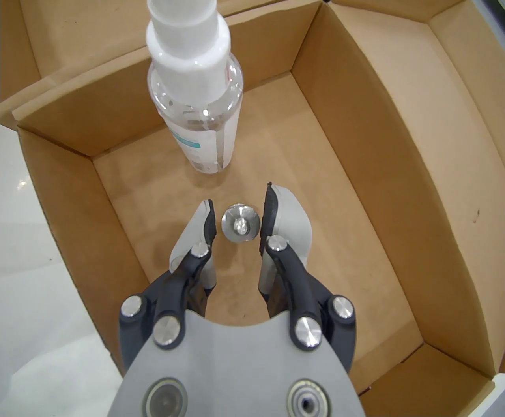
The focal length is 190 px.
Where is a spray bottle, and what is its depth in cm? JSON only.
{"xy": [195, 81], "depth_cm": 6.1}
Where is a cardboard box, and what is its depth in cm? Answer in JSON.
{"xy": [361, 113], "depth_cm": 13.9}
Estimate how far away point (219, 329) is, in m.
0.058
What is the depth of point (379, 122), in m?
0.130
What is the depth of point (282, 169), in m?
0.174
